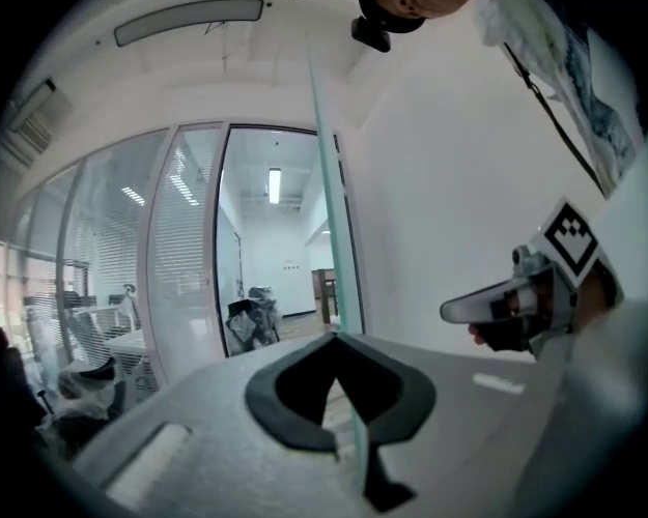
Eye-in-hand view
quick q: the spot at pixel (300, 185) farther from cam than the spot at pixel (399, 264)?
Yes
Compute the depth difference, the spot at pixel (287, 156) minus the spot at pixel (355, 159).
63.0 inches
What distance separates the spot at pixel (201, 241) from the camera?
28.0 inches
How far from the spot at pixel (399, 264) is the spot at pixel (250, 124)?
57.0 inches
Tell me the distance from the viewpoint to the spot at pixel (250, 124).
34.0 inches
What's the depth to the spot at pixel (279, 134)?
37.9 inches
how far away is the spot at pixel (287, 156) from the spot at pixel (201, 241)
108.2 inches
